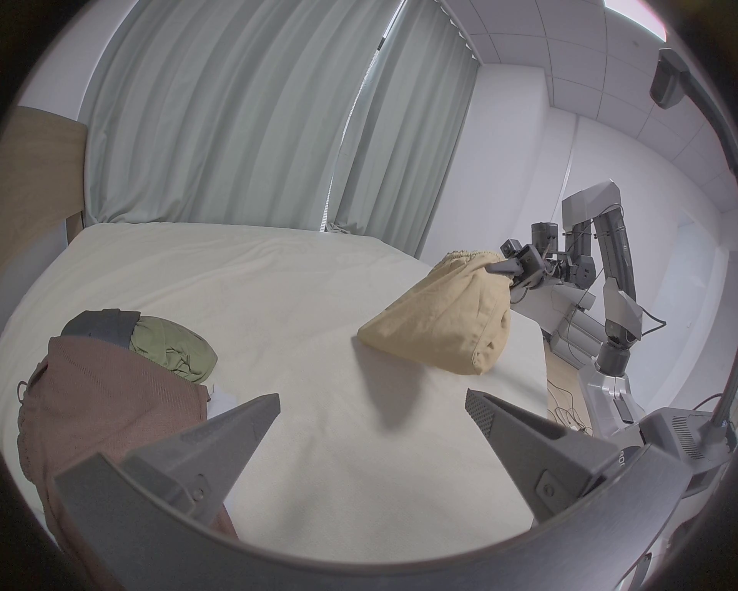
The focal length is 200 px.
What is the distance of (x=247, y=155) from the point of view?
2.670 ft

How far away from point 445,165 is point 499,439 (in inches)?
95.48

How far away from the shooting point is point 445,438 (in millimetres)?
246

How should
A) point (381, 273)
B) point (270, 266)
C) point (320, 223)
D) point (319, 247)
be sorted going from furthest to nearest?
point (320, 223)
point (319, 247)
point (381, 273)
point (270, 266)

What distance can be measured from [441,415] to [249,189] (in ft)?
4.191

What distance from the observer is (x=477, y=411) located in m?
0.083

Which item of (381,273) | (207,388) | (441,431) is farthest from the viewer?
(381,273)

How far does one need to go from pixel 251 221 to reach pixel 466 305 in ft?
4.015

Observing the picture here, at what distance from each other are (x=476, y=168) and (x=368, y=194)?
1.343 meters

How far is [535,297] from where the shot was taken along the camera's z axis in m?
1.985

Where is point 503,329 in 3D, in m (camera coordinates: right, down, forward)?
(0.174, 0.043, 0.226)

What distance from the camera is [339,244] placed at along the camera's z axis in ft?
3.721

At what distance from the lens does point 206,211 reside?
821 mm

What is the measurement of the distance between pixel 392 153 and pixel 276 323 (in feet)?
5.496

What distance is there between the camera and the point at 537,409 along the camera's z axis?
0.329m

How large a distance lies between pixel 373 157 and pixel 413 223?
899 mm

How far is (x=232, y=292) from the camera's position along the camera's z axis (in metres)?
0.399

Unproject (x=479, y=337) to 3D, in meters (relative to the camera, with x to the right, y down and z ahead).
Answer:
(0.128, 0.048, 0.209)

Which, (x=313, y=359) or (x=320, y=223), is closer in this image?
(x=313, y=359)

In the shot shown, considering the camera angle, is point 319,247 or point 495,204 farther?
point 495,204

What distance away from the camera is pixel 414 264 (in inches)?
48.16

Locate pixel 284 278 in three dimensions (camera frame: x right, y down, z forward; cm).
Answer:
(-24.0, -5.0, 53.8)
